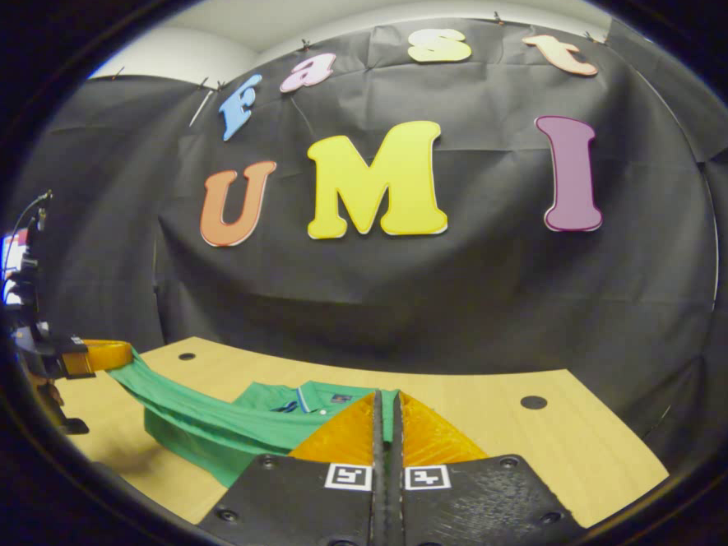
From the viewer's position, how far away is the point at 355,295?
0.608 meters

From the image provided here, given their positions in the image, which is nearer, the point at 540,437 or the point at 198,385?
the point at 540,437

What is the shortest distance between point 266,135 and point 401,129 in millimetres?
460

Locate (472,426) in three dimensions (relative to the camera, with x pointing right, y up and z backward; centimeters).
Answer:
(17.1, -28.6, -33.5)

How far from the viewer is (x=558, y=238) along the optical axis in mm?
431

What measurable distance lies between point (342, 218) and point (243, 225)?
33.3 centimetres

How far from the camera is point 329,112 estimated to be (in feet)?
2.049

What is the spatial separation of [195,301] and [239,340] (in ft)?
0.845

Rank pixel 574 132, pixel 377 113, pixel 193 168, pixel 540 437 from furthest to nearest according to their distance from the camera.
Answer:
pixel 193 168 > pixel 377 113 > pixel 574 132 > pixel 540 437

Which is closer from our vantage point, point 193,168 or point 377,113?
point 377,113

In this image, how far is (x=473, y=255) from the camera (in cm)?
50.6

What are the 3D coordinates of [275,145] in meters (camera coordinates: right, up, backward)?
(-0.288, 0.452, -0.702)

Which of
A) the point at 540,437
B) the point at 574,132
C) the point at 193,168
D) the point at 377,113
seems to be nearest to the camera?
the point at 540,437

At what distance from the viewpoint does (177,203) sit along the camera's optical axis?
2.639 feet

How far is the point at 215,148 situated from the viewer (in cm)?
80.0

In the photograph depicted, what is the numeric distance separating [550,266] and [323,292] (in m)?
0.525

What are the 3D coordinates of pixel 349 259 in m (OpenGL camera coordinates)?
(-0.035, 0.036, -0.609)

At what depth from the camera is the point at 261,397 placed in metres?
0.444

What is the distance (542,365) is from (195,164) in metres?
1.380

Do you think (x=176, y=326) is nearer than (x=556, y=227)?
No

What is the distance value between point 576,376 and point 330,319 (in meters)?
0.642

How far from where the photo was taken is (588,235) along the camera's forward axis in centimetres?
40.0

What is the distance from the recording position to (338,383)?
1.734ft
